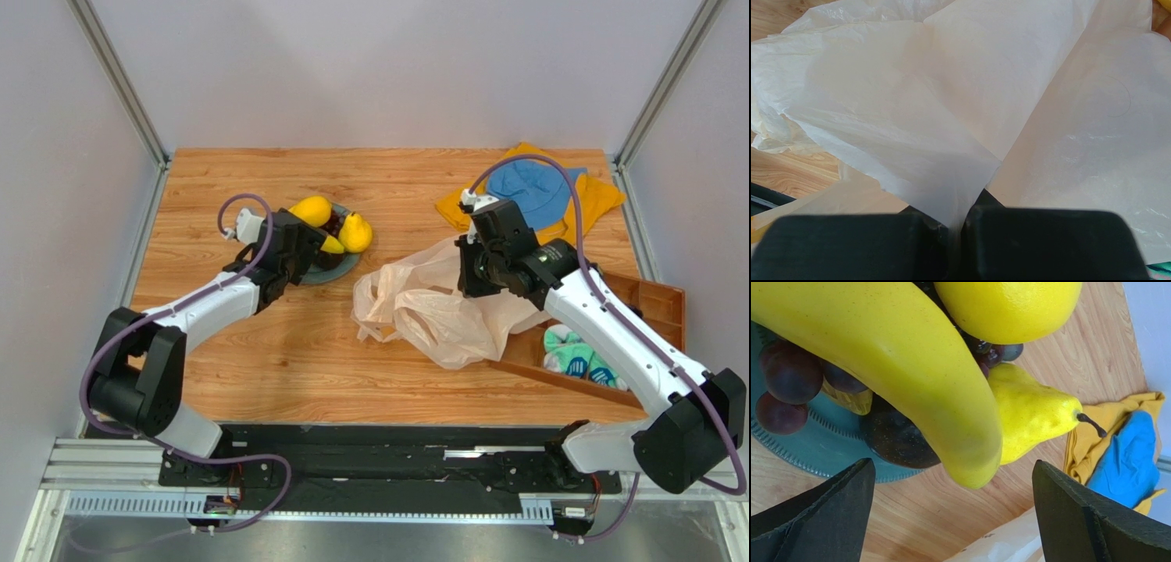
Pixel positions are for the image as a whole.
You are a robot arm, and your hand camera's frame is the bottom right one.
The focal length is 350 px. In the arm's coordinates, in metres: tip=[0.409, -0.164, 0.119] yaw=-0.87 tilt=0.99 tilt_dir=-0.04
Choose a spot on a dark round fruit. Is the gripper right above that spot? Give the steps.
Dark round fruit: pixel (893, 438)
Spot straight below the gripper: (875, 444)
Gap right in the image ≈ 0.007 m
Gap up in the image ≈ 0.003 m
Image right, in the arm's axes = (cos(yaw), sin(yaw)) = (cos(-0.87), sin(-0.87)) = (0.645, -0.764)
Image up, in the arm's axes = (-sin(yaw), cos(yaw)) = (0.764, 0.645)
Move = gap right * image right + gap up * image up = 0.007 * (0.645, -0.764) + 0.003 * (0.764, 0.645) = (0.007, -0.003) m
New position = tip + move = (0.409, -0.164) + (0.007, -0.003) = (0.416, -0.167) m
Distance to move = sqrt(0.007^2 + (-0.003)^2) = 0.008 m
Lined up (within 0.02 m)? 0.008 < 0.02, so yes
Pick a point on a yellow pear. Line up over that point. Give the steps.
Yellow pear: pixel (1029, 411)
Spot straight below the gripper: (875, 444)
Gap right in the image ≈ 0.085 m
Gap up in the image ≈ 0.014 m
Image right, in the arm's axes = (cos(yaw), sin(yaw)) = (cos(-0.87), sin(-0.87)) = (0.645, -0.764)
Image up, in the arm's axes = (-sin(yaw), cos(yaw)) = (0.764, 0.645)
Move = gap right * image right + gap up * image up = 0.085 * (0.645, -0.764) + 0.014 * (0.764, 0.645) = (0.066, -0.056) m
New position = tip + move = (0.409, -0.164) + (0.066, -0.056) = (0.475, -0.220) m
Distance to move = sqrt(0.066^2 + (-0.056)^2) = 0.087 m
Already lined up (within 0.02 m)? 0.087 >= 0.02, so no
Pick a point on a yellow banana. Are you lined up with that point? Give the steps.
Yellow banana: pixel (873, 335)
Spot straight below the gripper: (875, 444)
Gap right in the image ≈ -0.040 m
Gap up in the image ≈ 0.055 m
Image right, in the arm's axes = (cos(yaw), sin(yaw)) = (cos(-0.87), sin(-0.87)) = (0.645, -0.764)
Image up, in the arm's axes = (-sin(yaw), cos(yaw)) = (0.764, 0.645)
Move = gap right * image right + gap up * image up = -0.040 * (0.645, -0.764) + 0.055 * (0.764, 0.645) = (0.016, 0.066) m
New position = tip + move = (0.409, -0.164) + (0.016, 0.066) = (0.425, -0.098) m
Distance to move = sqrt(0.016^2 + 0.066^2) = 0.068 m
Lined up (within 0.02 m)? 0.068 >= 0.02, so no
